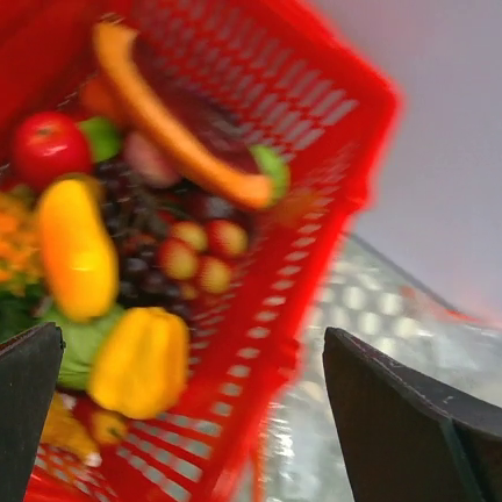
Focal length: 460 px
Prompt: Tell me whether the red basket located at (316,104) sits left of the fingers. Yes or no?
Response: No

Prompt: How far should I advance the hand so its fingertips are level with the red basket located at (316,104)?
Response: 36.3cm

